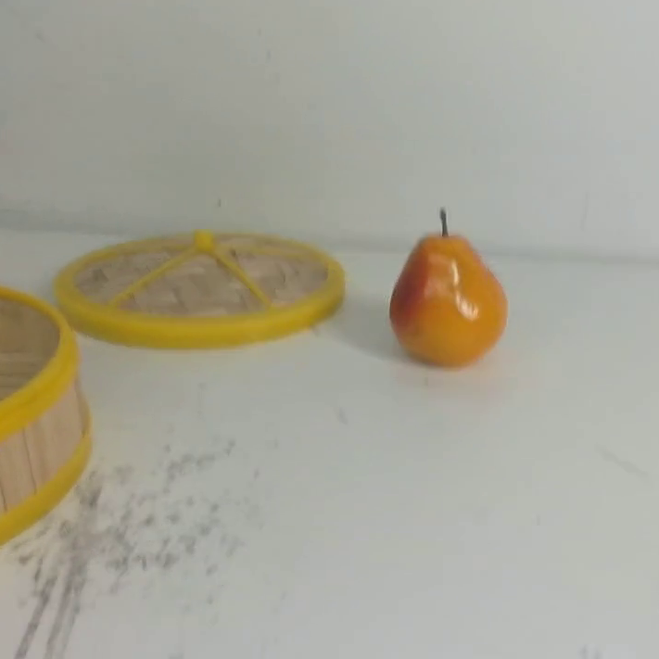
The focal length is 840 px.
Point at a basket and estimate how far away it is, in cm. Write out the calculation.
Location: (209, 289)
Edges: (55, 289), (344, 289)
Size in pixels = 344 - 55 = 289 px
True size ≈ 20.6 cm
Depth = focal length × true size / size in pixels = 840 × 20.6 / 289 = 59.9 cm
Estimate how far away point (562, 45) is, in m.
0.690
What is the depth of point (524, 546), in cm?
39.0
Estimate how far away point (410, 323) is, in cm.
53.2
